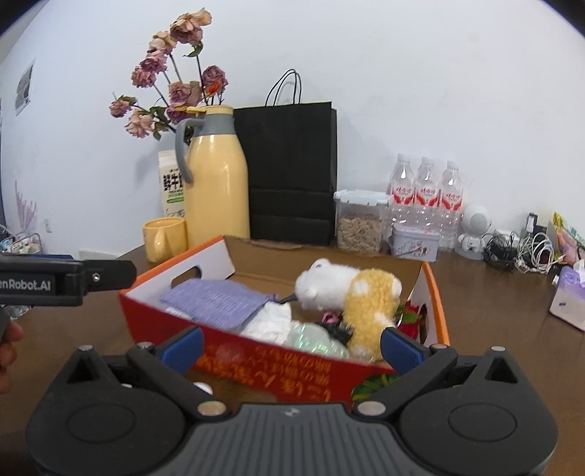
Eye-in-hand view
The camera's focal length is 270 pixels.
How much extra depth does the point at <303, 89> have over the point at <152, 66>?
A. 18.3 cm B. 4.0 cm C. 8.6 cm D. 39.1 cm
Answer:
A
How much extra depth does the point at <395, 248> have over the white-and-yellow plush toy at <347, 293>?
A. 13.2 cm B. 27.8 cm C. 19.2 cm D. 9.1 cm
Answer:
B
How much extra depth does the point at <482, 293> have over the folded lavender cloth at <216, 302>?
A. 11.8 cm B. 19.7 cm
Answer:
A
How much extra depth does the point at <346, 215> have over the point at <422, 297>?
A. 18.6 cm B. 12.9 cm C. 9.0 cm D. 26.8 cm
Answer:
D
